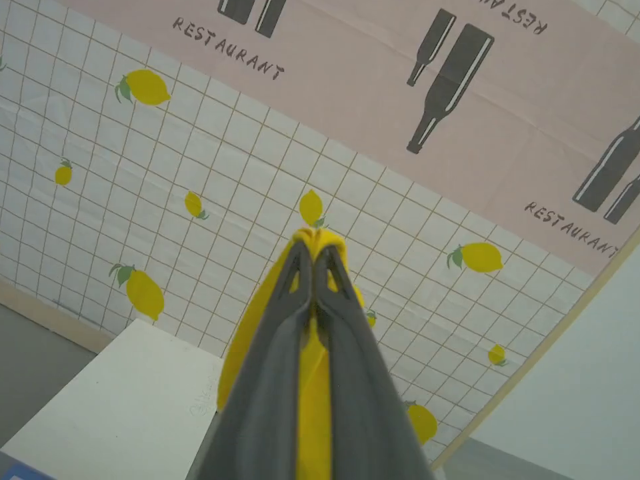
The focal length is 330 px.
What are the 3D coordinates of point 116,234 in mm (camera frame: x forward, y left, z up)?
(570, 370, 10)

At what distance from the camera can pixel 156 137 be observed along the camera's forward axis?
0.508 meters

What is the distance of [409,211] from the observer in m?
0.529

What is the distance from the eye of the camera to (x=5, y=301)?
640 millimetres

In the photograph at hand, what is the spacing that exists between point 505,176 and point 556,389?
0.656 m

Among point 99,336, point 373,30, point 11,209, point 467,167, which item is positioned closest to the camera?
point 373,30

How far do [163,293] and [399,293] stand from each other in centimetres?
43.4

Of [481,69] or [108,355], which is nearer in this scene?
[481,69]

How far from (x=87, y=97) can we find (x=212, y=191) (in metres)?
0.248

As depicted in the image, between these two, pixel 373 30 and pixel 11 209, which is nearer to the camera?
pixel 373 30

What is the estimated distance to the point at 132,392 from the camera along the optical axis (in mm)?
505

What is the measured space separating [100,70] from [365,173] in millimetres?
445

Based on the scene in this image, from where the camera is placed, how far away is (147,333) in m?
0.617

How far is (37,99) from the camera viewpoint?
49.4 centimetres

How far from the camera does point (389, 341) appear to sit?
60.9 cm

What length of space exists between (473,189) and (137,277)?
602 millimetres

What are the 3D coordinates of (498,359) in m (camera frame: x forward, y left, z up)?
(0.606, -0.317, -0.212)

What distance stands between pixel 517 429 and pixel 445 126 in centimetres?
85.1

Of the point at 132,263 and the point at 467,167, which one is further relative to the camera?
the point at 132,263

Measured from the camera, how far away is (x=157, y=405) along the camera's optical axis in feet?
1.667

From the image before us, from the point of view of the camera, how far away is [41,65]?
47.5 cm

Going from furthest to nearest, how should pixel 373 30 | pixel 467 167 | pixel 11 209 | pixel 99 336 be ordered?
1. pixel 99 336
2. pixel 11 209
3. pixel 467 167
4. pixel 373 30

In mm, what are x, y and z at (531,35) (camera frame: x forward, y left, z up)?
(440, -285, 278)
